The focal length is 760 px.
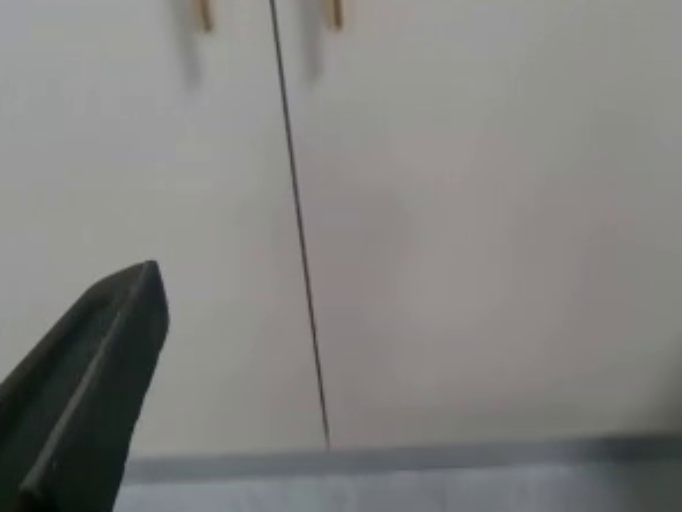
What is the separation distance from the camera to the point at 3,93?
53.6 centimetres

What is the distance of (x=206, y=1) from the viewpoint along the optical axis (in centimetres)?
48.5

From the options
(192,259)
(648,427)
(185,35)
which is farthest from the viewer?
(648,427)

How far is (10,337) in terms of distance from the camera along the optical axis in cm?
67.9

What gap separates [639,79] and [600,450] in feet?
1.668

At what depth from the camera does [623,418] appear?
767mm

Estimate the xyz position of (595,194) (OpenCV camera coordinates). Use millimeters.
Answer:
(208, -50, 592)

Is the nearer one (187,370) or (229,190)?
(229,190)

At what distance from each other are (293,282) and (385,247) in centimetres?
8.6

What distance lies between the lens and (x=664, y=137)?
22.06 inches

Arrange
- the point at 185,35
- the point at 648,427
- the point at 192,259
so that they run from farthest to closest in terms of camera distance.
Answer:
the point at 648,427
the point at 192,259
the point at 185,35

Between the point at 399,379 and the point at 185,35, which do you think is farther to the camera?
the point at 399,379

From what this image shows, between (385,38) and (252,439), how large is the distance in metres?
0.450

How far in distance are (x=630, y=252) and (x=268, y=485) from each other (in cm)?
51.0

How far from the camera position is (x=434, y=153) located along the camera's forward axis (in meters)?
0.569

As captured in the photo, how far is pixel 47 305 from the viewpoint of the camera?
2.153ft

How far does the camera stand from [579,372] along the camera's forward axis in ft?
2.368

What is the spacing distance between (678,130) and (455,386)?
0.322 meters

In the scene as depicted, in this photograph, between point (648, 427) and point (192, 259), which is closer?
point (192, 259)

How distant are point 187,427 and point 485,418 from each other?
0.310 m

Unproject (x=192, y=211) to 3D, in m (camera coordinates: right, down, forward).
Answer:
(-0.114, -0.035, 0.600)

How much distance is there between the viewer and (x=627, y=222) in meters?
0.608

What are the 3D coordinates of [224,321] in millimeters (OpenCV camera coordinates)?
(-101, 59, 674)
